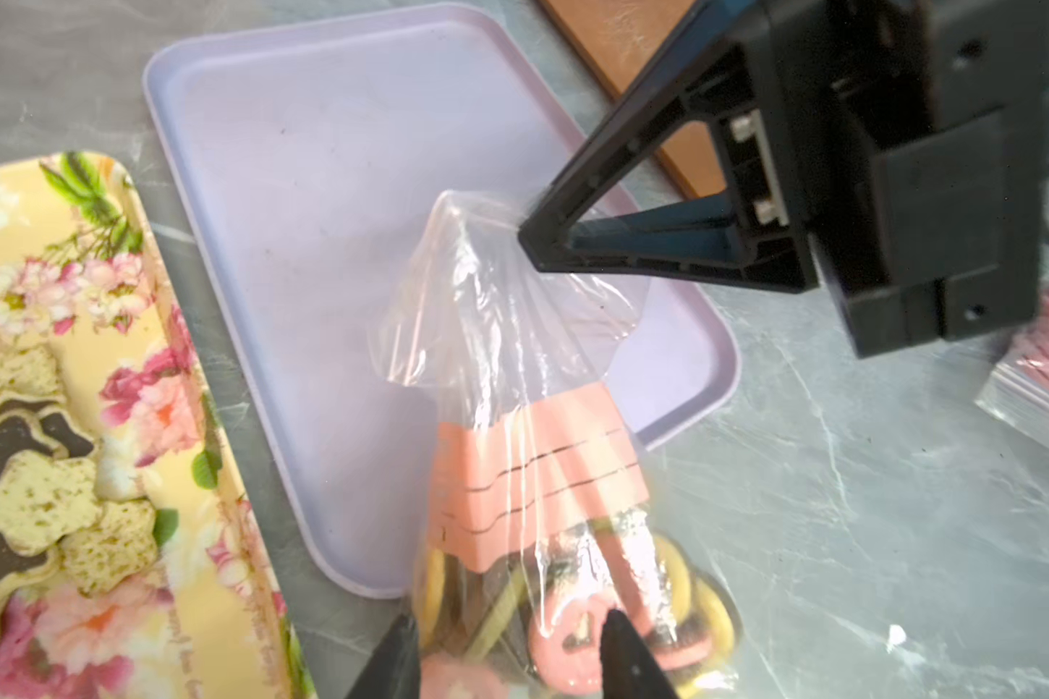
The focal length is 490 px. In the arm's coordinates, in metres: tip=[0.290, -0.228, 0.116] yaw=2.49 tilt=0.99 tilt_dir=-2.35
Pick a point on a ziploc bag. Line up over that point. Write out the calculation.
Ziploc bag: at (545, 548)
Going straight down, the gripper lands at: (461, 643)
Gap right in the image ≈ 0.014 m
Gap up in the image ≈ 0.021 m
Image right, in the arm's axes = (cos(yaw), sin(yaw)) = (cos(2.49), sin(2.49)) = (-0.795, 0.606)
Image up, in the arm's axes = (-sin(yaw), cos(yaw)) = (-0.606, -0.795)
Move = gap right · image right + gap up · image up = 0.014 · (-0.795, 0.606) + 0.021 · (-0.606, -0.795) = (-0.024, -0.008) m
New position = tip + move = (0.290, -0.228) + (-0.024, -0.008) = (0.266, -0.236) m
Length of the move = √((-0.024)² + (-0.008)²) = 0.025 m
Lined up before the move (within 0.02 m)? 0.025 ≥ 0.02, so no
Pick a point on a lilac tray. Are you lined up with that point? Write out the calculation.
Lilac tray: at (318, 124)
Going straight down, the gripper lands at: (461, 643)
Gap right in the image ≈ -0.096 m
Gap up in the image ≈ 0.246 m
Image right, in the arm's axes = (cos(yaw), sin(yaw)) = (cos(2.49), sin(2.49)) = (-0.795, 0.606)
Image up, in the arm's axes = (-sin(yaw), cos(yaw)) = (-0.606, -0.795)
Move = gap right · image right + gap up · image up = -0.096 · (-0.795, 0.606) + 0.246 · (-0.606, -0.795) = (-0.073, -0.254) m
New position = tip + move = (0.290, -0.228) + (-0.073, -0.254) = (0.217, -0.482) m
Length of the move = √((-0.073)² + (-0.254)²) = 0.264 m
Lined up (within 0.02 m)? 0.264 ≥ 0.02, so no
